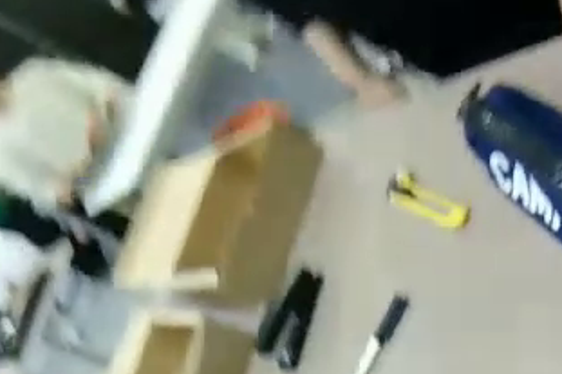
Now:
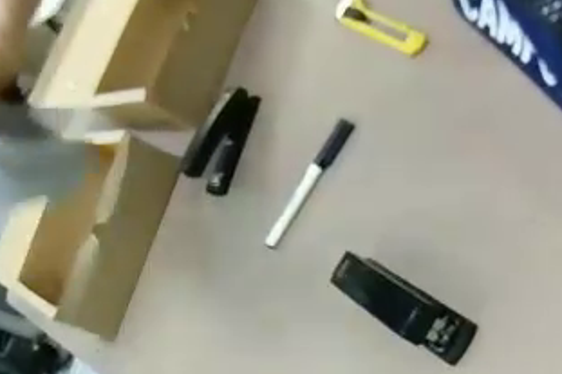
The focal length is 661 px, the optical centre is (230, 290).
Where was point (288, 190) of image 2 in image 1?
[351, 365]
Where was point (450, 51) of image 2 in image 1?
[489, 223]
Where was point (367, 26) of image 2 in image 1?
[414, 202]
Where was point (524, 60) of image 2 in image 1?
[555, 227]
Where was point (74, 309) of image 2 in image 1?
out of view
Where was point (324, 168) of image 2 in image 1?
[383, 343]
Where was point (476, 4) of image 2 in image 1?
[508, 176]
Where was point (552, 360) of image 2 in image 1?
out of view
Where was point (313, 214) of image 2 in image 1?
out of view
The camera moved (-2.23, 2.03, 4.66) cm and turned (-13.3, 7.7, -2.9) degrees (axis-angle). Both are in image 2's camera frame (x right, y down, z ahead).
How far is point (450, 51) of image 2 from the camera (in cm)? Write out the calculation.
In image 1: (489, 223)
Lens distortion: too large to triangulate
Depth by eye ≈ 51.0 cm
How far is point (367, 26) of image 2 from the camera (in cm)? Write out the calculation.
In image 1: (414, 202)
Lens distortion: too large to triangulate
Depth by eye ≈ 59.9 cm
